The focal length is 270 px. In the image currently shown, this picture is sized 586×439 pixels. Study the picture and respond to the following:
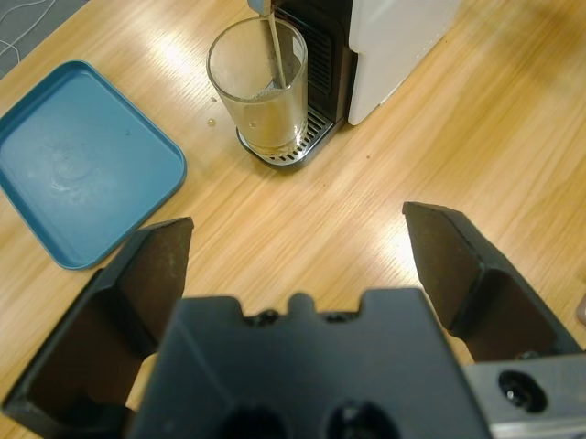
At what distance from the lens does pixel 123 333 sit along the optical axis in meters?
0.079

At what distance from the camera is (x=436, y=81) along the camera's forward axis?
30.3cm

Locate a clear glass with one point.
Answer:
(259, 91)

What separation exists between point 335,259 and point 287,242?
5.0cm

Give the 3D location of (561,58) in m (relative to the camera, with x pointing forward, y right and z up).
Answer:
(0.300, 0.305, 0.207)

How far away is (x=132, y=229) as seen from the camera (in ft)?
0.918

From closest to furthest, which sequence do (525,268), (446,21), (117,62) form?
(525,268) → (446,21) → (117,62)

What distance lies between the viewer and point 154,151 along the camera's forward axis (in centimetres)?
30.2

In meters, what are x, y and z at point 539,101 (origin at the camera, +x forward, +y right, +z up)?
(0.290, 0.263, 0.148)

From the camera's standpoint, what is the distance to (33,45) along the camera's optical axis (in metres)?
1.354

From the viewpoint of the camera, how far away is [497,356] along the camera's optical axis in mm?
75

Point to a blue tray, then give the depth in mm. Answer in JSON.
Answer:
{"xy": [78, 169], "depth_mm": 303}

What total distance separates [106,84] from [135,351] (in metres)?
0.365

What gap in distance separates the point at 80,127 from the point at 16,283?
18.6 cm

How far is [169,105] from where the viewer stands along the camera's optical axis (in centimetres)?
31.7

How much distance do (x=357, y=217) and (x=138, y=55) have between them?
0.338 m

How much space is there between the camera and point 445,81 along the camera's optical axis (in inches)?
11.89

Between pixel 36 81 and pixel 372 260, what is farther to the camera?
pixel 36 81

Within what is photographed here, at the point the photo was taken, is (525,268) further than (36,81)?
No

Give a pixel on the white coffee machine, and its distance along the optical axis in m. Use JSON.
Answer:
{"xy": [389, 37], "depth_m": 0.208}
